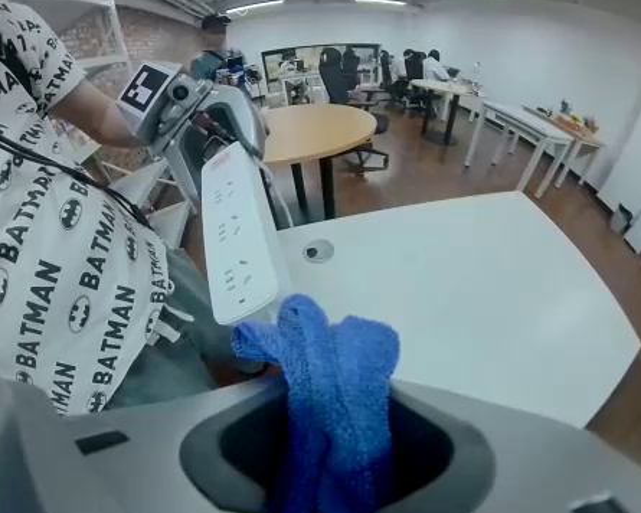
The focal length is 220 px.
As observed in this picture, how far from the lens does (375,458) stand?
0.207ft

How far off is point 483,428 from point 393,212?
20.39 inches

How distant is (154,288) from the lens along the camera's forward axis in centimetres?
26.4

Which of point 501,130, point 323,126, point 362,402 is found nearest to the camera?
point 362,402

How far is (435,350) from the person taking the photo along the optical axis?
29.6cm

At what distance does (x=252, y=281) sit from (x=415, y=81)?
346.4cm

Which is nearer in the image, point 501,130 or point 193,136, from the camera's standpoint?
point 193,136

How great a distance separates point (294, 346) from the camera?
0.090 m

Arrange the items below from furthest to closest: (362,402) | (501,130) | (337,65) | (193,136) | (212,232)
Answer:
(501,130) → (337,65) → (193,136) → (212,232) → (362,402)

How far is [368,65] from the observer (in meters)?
4.032

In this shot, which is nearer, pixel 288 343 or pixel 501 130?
pixel 288 343

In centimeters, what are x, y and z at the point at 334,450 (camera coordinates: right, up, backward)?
(0.4, -7.4, -6.5)

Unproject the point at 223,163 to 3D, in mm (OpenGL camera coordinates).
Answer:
(-94, 90, -195)

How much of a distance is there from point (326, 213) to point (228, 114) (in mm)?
1365

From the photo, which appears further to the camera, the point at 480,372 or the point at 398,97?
the point at 398,97

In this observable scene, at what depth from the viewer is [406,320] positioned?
33.6 centimetres

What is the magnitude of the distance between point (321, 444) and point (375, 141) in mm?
3179

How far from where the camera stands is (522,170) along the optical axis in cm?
209.3

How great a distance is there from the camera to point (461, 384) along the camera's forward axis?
0.839 ft

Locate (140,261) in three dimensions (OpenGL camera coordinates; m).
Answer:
(-0.253, -0.005, -0.259)

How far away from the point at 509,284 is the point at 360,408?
468 millimetres

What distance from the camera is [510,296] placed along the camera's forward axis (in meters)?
0.334

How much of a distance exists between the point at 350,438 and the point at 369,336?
0.133 ft
